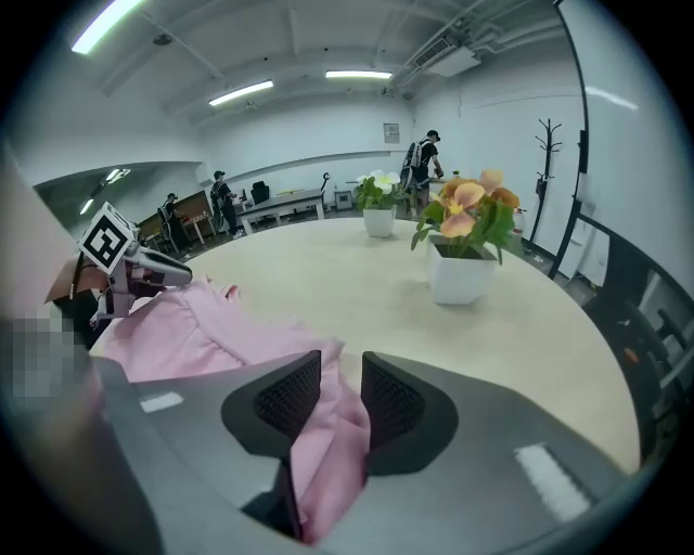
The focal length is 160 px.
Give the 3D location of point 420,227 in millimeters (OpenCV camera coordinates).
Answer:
(91, -54, 182)

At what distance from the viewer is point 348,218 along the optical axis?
1.854 ft

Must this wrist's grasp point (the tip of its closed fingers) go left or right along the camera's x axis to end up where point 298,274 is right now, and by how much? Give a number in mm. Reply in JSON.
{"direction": "left", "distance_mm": 73}

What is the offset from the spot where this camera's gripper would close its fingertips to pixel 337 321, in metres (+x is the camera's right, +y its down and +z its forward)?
(0.000, 0.004, 0.080)

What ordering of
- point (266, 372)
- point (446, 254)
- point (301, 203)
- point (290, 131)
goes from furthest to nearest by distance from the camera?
1. point (290, 131)
2. point (301, 203)
3. point (446, 254)
4. point (266, 372)

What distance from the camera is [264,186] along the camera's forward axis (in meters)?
3.81

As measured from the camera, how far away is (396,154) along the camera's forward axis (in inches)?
151.56

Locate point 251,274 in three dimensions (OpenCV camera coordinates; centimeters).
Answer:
(-18.7, 0.5, 30.5)

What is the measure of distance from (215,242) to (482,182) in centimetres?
489.4

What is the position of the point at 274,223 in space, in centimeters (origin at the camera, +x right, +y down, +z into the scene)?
(-177.6, -125.4, 395.6)

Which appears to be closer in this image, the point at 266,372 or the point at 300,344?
the point at 266,372

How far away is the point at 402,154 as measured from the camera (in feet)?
12.65

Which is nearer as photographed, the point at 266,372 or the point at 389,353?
the point at 266,372

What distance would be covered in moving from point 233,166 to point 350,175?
3.16 metres

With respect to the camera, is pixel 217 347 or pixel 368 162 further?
pixel 368 162

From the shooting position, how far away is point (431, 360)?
13.0 centimetres

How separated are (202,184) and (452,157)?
6.15 metres

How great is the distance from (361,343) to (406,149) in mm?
5320

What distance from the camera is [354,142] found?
140.78 inches

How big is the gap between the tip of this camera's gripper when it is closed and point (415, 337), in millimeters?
94

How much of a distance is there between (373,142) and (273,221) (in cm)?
341.7

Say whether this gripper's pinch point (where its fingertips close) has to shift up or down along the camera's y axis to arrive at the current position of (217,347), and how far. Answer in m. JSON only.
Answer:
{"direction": "down", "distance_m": 0.034}

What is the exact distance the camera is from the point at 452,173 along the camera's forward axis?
2581mm

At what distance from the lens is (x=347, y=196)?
13.159 ft

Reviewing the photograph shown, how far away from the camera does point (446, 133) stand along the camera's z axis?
8.211ft

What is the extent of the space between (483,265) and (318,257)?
0.28 m

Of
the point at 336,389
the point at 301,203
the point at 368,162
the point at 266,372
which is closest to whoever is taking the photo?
the point at 266,372
